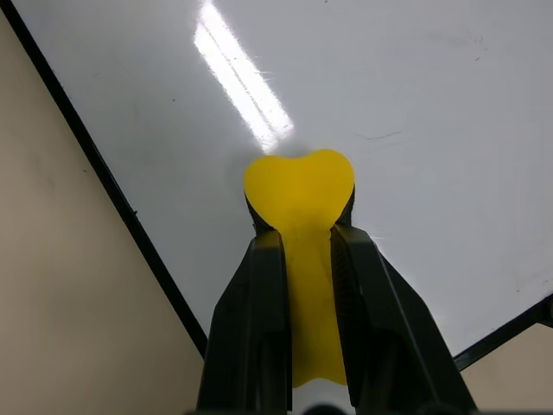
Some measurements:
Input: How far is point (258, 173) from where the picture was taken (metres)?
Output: 0.103 metres
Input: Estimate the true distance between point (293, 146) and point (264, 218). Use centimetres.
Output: 3.2 centimetres
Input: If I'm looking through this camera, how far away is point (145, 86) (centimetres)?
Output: 11.7 centimetres
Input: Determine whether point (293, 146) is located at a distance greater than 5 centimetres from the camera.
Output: yes
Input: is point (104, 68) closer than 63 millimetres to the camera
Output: no
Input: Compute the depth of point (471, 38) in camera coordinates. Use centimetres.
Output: 12.0 centimetres
